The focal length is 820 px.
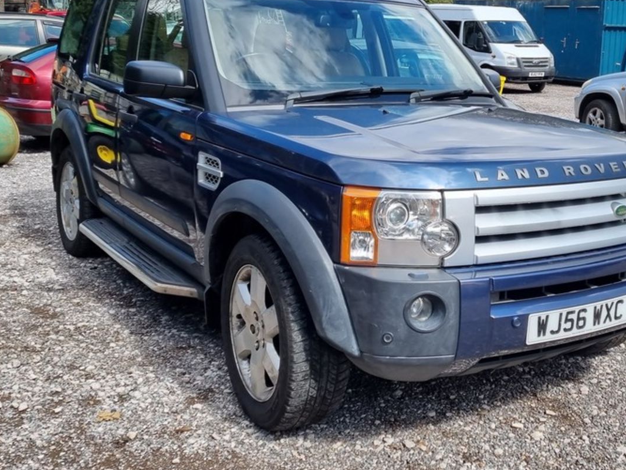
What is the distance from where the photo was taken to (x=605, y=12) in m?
22.3

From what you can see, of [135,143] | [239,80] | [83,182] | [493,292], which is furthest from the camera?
[83,182]

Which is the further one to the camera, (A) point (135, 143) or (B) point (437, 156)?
(A) point (135, 143)

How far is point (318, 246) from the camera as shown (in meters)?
3.07

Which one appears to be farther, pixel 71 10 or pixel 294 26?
pixel 71 10

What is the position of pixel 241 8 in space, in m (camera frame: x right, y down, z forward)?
(-0.36, -1.15, 4.17)

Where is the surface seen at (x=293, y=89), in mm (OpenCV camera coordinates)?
(-92, -705, 3965)

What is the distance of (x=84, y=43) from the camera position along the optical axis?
5731mm

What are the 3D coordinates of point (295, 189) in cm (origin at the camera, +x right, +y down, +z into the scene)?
(-7, -18, 320)

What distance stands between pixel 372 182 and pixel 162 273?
70.3 inches

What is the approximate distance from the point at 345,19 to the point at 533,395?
2178 mm

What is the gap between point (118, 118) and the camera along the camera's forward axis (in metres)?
4.93

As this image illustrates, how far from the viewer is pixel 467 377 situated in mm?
4068

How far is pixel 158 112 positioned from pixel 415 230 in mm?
1942

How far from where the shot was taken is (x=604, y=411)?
147 inches

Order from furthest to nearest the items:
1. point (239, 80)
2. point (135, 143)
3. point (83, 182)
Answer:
point (83, 182), point (135, 143), point (239, 80)

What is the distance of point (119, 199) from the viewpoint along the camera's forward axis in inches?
201

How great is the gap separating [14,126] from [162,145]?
241 inches

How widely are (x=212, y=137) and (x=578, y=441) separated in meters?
2.10

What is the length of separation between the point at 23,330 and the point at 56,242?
1954 mm

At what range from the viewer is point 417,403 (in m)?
3.83

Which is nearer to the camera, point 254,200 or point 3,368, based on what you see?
point 254,200

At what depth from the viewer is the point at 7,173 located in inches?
375
